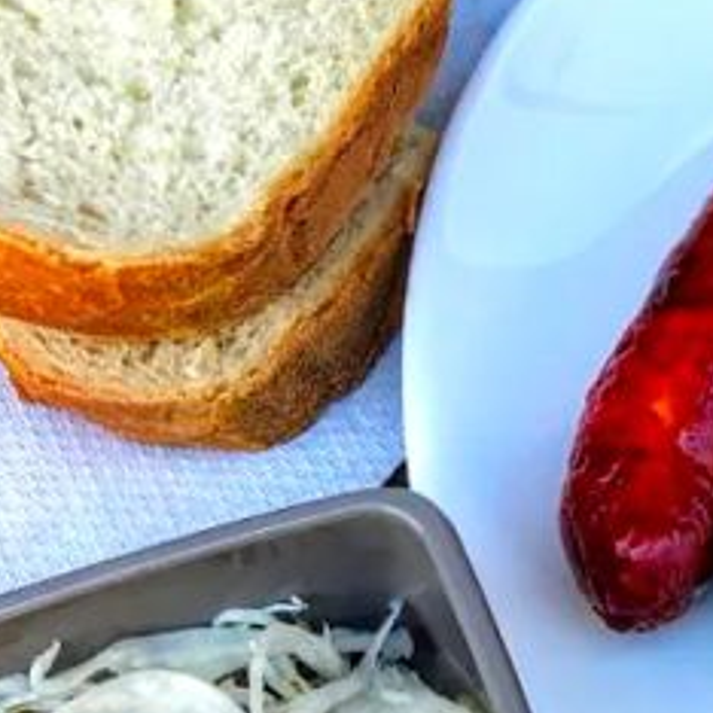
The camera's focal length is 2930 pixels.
[INFO] the slice of white bread seen at (242, 354) distance from viewpoint (metres): 0.497
